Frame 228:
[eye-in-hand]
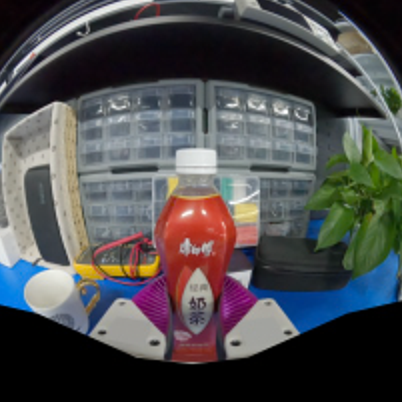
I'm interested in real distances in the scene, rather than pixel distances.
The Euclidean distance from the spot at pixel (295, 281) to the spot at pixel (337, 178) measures 218 mm.
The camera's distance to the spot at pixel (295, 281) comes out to 244 mm.
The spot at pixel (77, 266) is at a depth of 258 mm.
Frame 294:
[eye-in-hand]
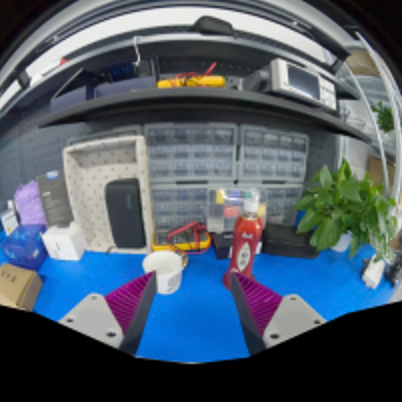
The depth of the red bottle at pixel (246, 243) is 334 mm.
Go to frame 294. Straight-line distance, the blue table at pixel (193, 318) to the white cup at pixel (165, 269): 145 mm.
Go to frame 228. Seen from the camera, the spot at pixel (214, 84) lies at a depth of 300 mm.
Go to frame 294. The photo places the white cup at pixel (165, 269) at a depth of 404 mm.
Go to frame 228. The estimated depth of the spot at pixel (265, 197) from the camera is 378 mm.
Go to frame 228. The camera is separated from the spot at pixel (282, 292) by 257 mm.
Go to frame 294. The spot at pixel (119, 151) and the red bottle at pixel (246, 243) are 432 mm apart.
